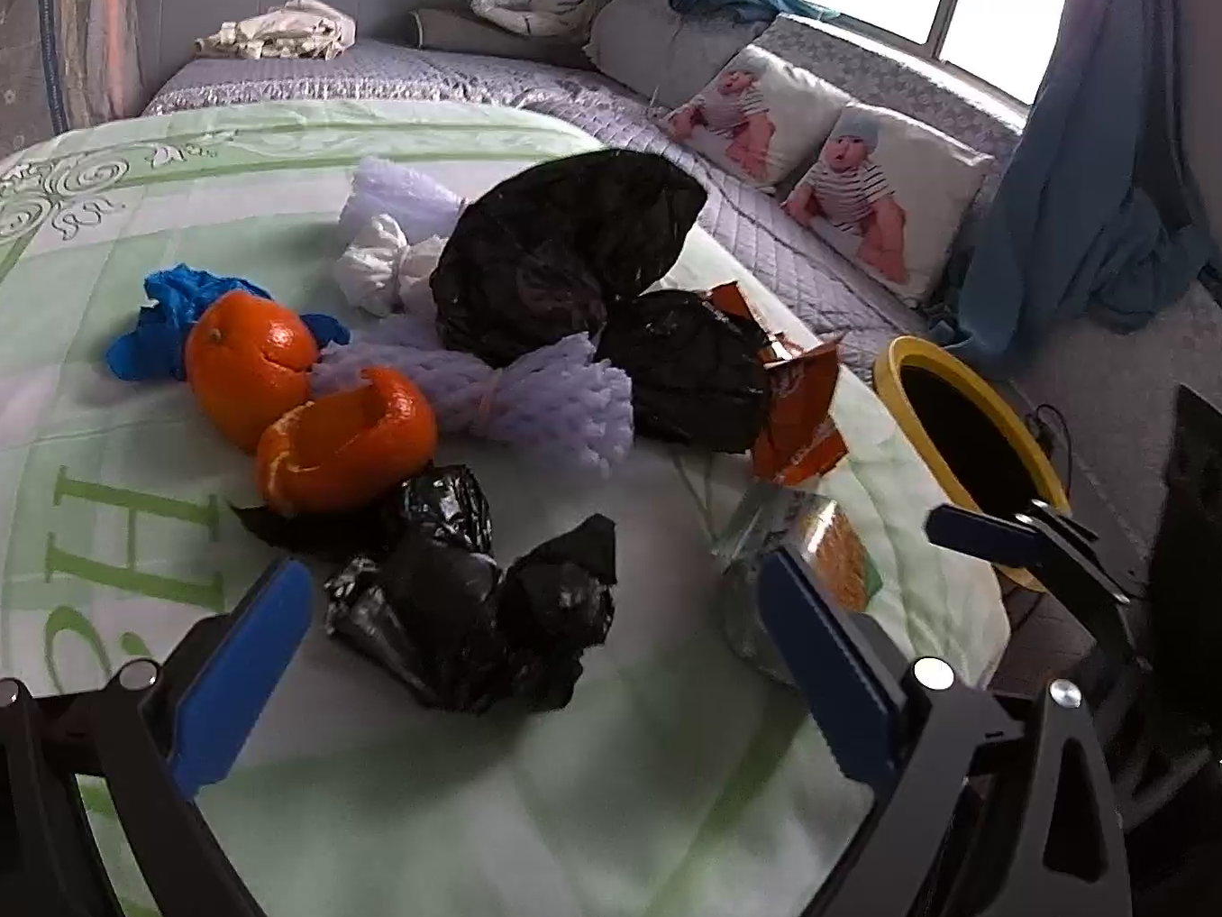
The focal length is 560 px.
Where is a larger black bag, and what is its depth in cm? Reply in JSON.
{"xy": [575, 235], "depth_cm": 23.0}
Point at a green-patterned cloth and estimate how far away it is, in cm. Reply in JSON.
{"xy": [569, 821], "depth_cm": 12.5}
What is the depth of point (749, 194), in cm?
106.7
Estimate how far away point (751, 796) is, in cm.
13.5
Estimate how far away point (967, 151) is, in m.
0.776
